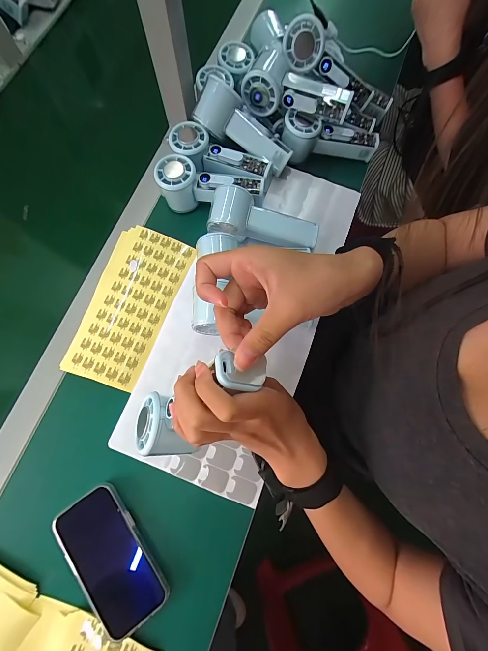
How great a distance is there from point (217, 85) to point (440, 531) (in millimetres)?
548

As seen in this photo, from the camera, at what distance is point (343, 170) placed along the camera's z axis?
19.31 inches

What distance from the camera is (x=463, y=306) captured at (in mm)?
229

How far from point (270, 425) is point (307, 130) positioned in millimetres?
421

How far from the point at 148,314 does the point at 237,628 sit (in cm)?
108.4

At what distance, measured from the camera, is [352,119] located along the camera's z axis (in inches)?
17.79

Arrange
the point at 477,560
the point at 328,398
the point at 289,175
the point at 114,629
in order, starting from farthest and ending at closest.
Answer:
the point at 328,398
the point at 289,175
the point at 114,629
the point at 477,560

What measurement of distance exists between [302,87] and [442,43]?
0.796 ft

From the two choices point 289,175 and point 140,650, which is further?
point 289,175

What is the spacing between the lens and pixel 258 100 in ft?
1.373

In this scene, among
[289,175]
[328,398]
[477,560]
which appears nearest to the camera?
[477,560]

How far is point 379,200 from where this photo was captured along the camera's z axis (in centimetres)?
70.2

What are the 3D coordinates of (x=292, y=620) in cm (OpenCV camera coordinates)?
(12.9, 78.5, 73.8)

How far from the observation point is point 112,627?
0.993 feet

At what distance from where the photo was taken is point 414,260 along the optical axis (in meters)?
0.333

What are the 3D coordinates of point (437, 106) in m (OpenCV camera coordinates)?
(0.334, -0.378, 0.474)

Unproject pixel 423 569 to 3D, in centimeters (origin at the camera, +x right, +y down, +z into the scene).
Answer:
(16.7, 22.7, 25.7)

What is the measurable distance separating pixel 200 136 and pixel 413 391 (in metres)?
0.425

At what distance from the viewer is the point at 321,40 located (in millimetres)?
391

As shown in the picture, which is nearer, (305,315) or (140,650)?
(305,315)

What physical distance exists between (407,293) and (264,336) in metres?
0.187

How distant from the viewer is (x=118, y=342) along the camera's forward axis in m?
0.375

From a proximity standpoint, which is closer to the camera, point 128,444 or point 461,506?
point 461,506
